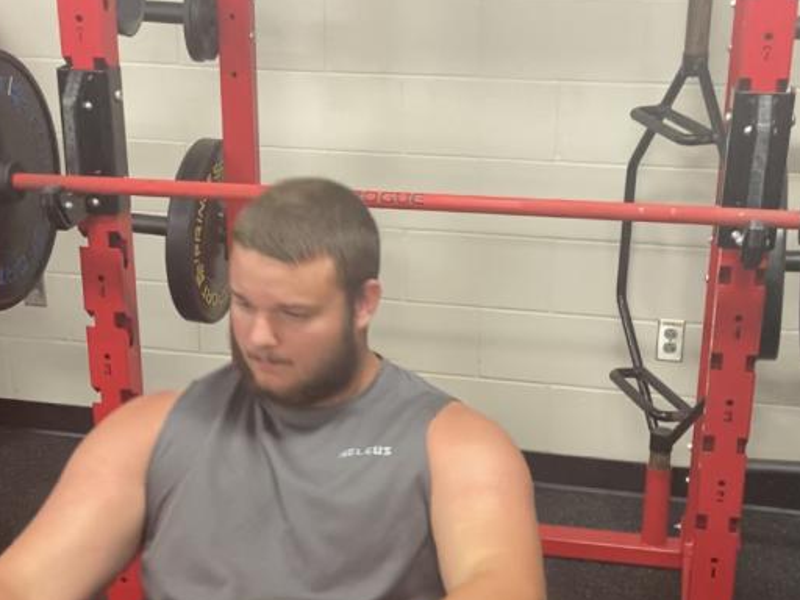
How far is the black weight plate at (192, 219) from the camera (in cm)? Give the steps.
Edge pixels: (198, 140), (200, 323)
Actual span ≈ 34.0 cm
Span in pixels = √((200 - 198)² + (323 - 140)²) = 183 px
Focal length ≈ 1180 px
Depth = focal length × actual span / span in pixels = 1180 × 34.0 / 183 = 219.2 cm
